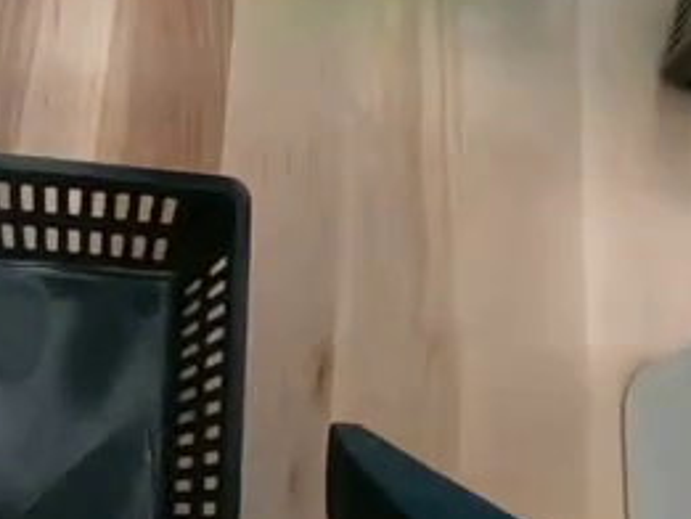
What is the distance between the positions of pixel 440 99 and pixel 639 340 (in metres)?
0.112

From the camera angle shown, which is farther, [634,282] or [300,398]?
[634,282]

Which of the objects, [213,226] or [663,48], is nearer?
[213,226]

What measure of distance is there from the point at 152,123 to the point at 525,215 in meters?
0.139

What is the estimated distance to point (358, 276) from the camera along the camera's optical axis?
0.308 metres

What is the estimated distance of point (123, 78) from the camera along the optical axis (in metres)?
0.302

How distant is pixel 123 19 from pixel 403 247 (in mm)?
129

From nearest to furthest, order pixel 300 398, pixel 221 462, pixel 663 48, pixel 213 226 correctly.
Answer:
pixel 221 462 < pixel 213 226 < pixel 300 398 < pixel 663 48

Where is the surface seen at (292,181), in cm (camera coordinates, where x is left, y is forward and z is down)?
(2.0, 31.1, -2.7)

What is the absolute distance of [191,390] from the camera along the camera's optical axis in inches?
10.17

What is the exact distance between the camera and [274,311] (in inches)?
11.61

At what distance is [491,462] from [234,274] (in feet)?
0.395

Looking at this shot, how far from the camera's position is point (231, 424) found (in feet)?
0.745

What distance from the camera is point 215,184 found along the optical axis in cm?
24.4

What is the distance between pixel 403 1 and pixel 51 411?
0.203m

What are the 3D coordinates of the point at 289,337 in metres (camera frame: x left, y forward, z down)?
(0.019, 0.294, 0.026)

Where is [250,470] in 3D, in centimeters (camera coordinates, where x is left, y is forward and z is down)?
(3.1, 27.7, 6.8)

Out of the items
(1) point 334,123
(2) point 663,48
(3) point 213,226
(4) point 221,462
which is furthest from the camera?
(2) point 663,48

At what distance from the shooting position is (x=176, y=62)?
0.310m

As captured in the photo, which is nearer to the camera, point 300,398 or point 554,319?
point 300,398

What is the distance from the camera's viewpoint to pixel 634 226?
0.347 m

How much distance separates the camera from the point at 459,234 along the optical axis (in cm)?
32.5

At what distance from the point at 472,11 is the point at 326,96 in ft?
0.232
